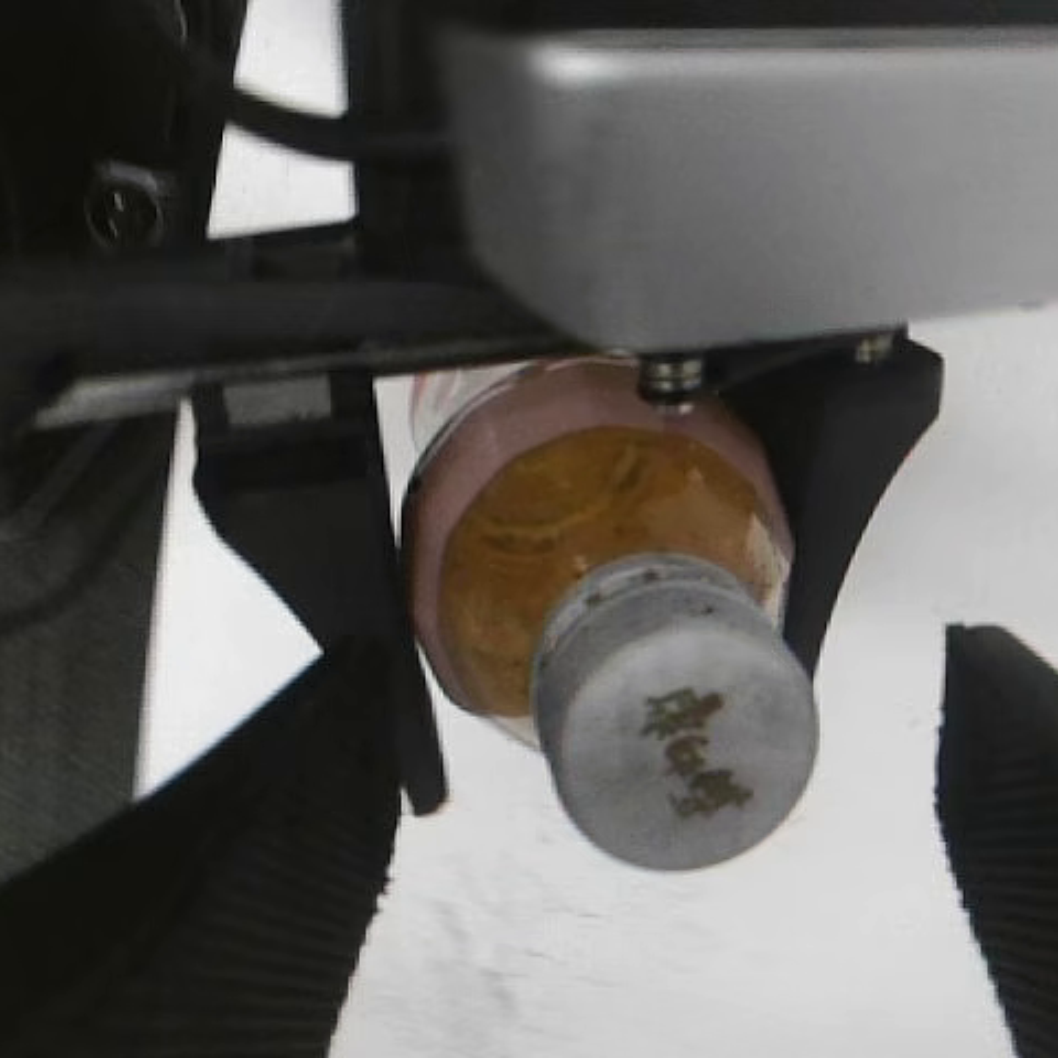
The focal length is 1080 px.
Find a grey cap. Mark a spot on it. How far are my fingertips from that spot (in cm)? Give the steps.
Where the fingertips would meet: at (678, 714), depth ≈ 12.1 cm
Grey cap: at (671, 695), depth ≈ 11.2 cm
Ahead = object depth − fingertip depth = 11.2 − 12.1 = -0.9 cm
Right of the fingertips ≈ -0.1 cm
Down from the fingertips ≈ -0.4 cm
Distance = √(ahead² + right² + down²) = √((-0.9)² + (-0.1)² + (-0.4)²) = 1.0 cm
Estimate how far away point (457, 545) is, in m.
0.145
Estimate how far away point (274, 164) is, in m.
0.290
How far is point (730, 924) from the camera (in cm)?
37.6
